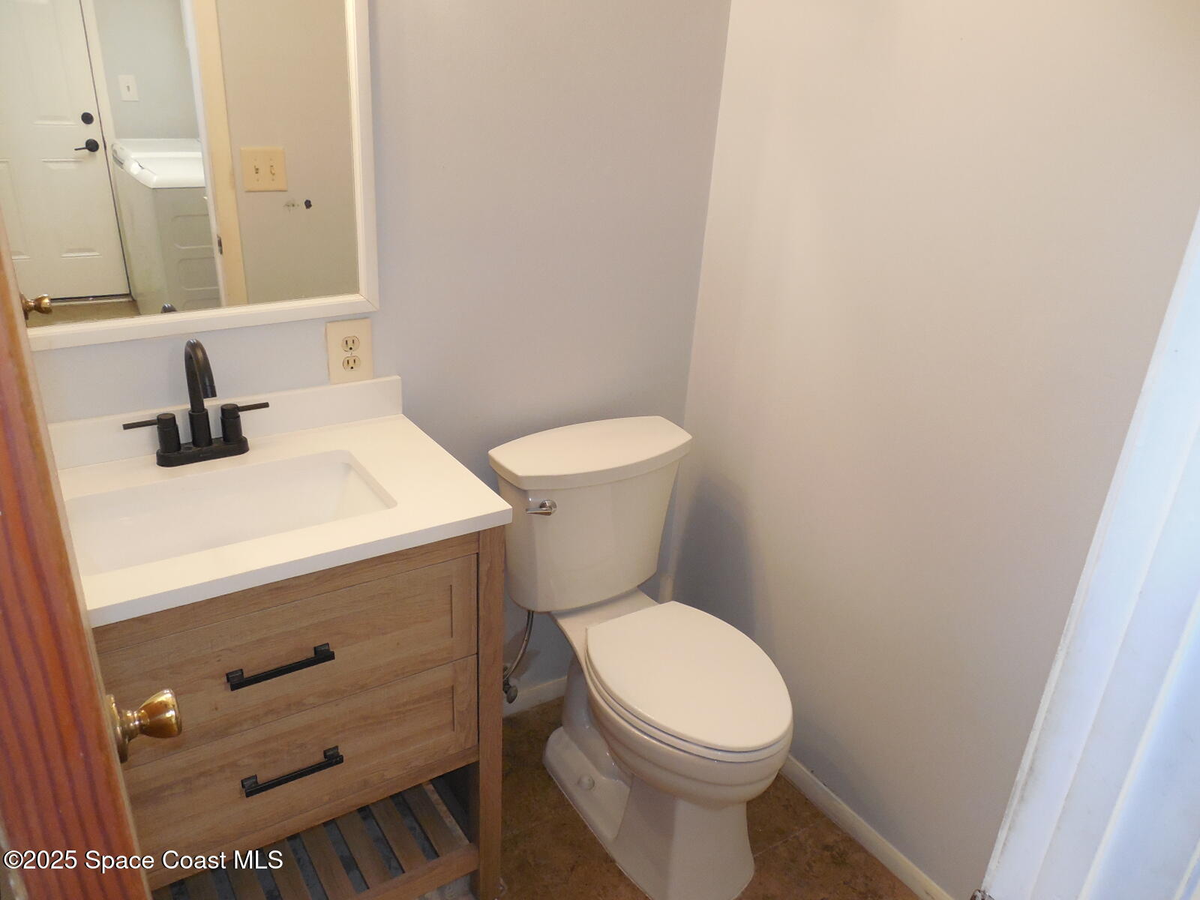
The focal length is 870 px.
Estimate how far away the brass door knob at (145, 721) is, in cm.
80.9
